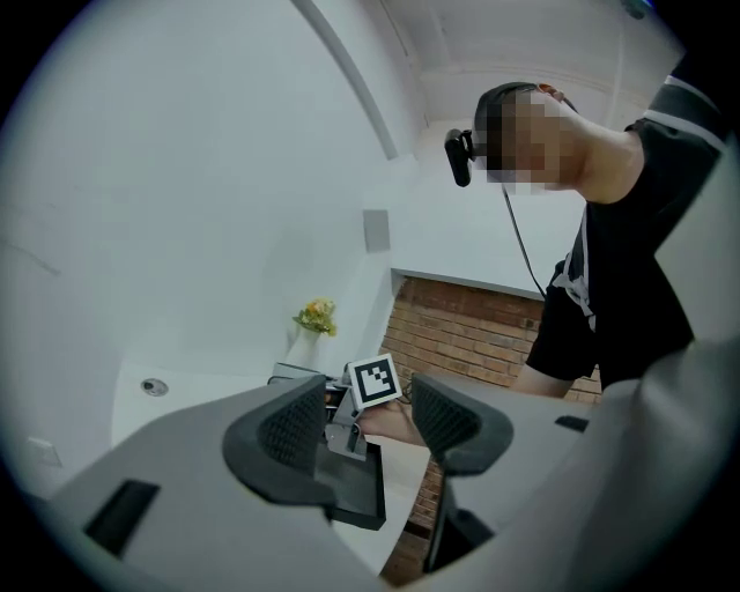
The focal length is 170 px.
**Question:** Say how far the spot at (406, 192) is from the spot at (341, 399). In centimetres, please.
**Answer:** roughly 101.9 centimeters

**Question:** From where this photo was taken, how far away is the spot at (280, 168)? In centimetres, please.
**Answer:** roughly 44.1 centimeters

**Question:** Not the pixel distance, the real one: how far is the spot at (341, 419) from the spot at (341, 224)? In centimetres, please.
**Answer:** roughly 71.9 centimeters

